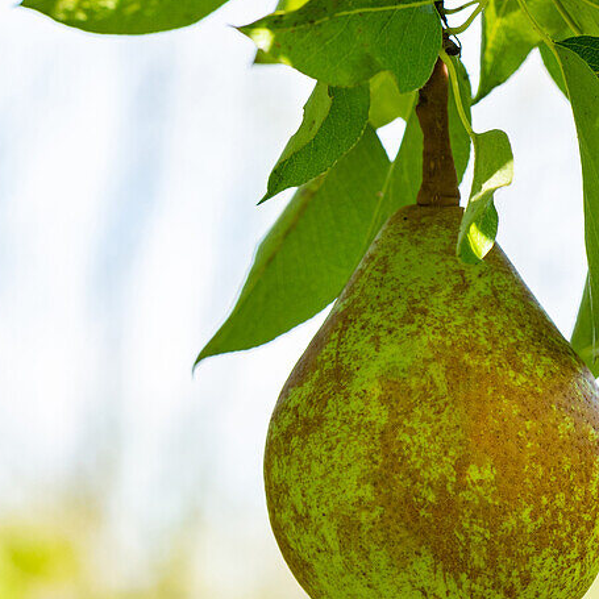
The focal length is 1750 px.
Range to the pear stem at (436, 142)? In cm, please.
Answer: 39.7 cm
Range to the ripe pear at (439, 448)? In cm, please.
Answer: 34.7 cm
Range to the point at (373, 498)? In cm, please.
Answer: 34.7 cm
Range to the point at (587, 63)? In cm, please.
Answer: 35.3 cm
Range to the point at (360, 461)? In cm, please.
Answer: 34.9 cm
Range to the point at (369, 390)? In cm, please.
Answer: 35.4 cm
